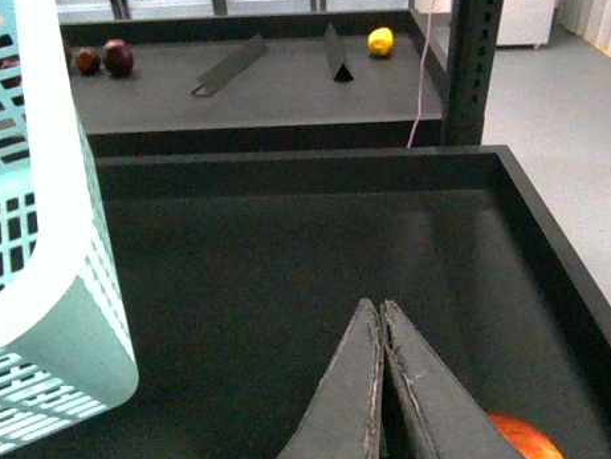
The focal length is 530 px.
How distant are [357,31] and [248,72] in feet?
1.31

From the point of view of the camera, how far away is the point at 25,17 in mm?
236

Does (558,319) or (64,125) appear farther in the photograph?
(558,319)

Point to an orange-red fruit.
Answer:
(530, 450)

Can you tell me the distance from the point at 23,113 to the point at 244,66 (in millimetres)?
1041

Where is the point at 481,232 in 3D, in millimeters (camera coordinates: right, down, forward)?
(264, 5, 777)

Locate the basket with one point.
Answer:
(4,275)

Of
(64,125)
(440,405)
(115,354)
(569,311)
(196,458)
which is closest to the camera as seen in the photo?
(440,405)

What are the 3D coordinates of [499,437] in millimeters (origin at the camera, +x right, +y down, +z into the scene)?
(24, 26, 67)

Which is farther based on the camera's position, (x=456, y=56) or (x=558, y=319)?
(x=456, y=56)

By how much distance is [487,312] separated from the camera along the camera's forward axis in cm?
64.9

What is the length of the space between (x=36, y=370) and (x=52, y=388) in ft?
0.06

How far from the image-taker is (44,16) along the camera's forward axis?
0.24 m

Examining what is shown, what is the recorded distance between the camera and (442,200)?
84.9 centimetres

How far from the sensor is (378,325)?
3.53 inches

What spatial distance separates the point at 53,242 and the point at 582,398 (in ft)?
1.81

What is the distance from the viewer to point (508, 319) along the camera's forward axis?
25.08 inches

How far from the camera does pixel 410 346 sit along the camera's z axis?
0.08 meters

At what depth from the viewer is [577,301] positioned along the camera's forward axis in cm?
58.9
